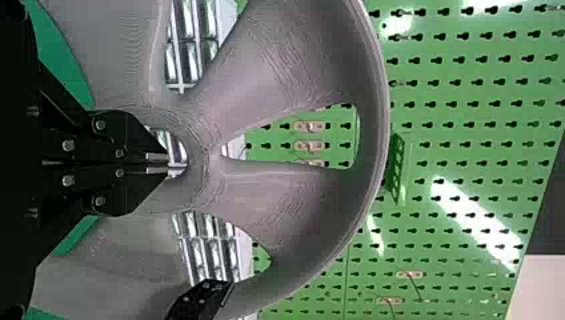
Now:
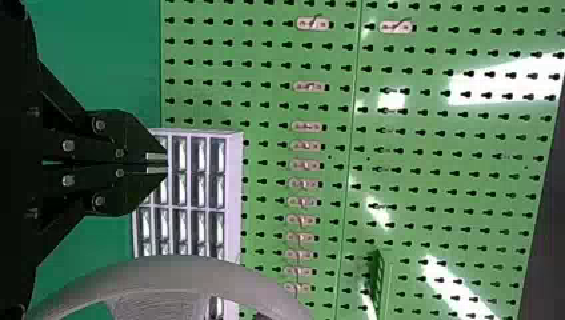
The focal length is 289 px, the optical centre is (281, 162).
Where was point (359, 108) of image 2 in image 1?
out of view
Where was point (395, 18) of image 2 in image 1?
out of view
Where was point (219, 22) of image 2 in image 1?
out of view
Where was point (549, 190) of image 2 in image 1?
out of view
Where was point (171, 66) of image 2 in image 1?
out of view
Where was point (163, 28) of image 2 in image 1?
out of view
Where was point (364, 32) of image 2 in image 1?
out of view
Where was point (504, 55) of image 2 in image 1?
out of view
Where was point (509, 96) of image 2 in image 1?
out of view
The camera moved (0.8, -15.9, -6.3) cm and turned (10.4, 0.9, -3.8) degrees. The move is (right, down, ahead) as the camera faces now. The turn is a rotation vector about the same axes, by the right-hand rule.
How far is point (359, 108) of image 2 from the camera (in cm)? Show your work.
In image 1: out of view, so can't triangulate
Estimated depth ≈ 75.1 cm
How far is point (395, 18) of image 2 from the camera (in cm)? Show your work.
In image 1: out of view, so can't triangulate
Estimated depth ≈ 68.5 cm
